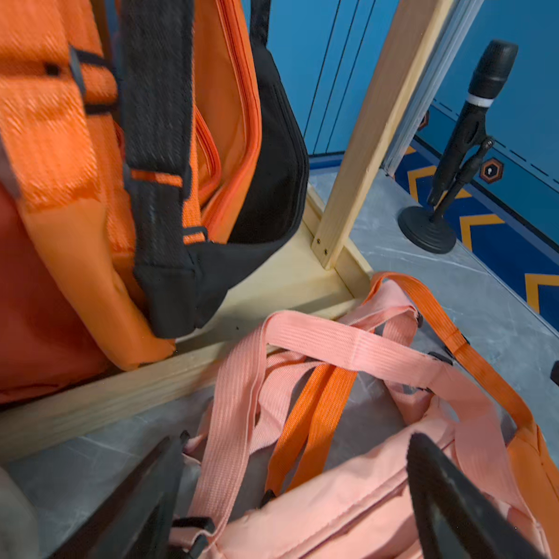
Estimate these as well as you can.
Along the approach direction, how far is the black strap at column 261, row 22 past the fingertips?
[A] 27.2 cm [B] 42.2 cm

[A]

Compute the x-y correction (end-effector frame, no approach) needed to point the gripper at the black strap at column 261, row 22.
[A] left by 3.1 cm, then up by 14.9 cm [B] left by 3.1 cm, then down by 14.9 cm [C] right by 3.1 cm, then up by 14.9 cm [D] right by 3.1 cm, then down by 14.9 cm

[A]

